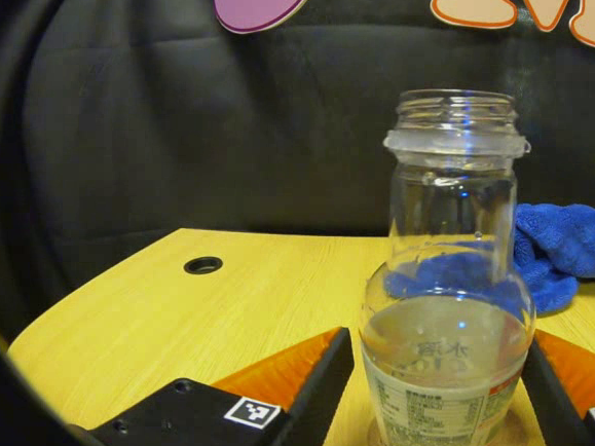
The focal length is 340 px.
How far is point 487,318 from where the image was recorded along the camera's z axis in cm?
8.1

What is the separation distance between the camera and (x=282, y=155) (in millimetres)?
445

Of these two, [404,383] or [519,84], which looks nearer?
[404,383]

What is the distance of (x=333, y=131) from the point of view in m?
0.41

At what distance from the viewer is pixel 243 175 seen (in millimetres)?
473

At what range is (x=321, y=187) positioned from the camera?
44.3 centimetres

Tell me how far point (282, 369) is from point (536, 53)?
1.549 feet

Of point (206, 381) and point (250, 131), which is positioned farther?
point (250, 131)

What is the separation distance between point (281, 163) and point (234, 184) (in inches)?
3.26

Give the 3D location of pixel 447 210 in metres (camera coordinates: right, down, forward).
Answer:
(0.039, -0.004, 0.079)

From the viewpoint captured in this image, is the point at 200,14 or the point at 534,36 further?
the point at 200,14

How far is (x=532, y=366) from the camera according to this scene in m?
0.09

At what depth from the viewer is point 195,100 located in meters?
0.46

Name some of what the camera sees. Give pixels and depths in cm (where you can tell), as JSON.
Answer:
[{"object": "wooden worktop", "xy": [195, 321], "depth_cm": 27.7}, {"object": "water bottle", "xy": [450, 281]}]

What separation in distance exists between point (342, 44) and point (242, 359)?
405 millimetres

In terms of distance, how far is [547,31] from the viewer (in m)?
0.27

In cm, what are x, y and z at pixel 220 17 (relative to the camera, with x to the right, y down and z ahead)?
(-15.7, -32.8, 40.7)

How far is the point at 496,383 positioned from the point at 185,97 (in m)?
0.53
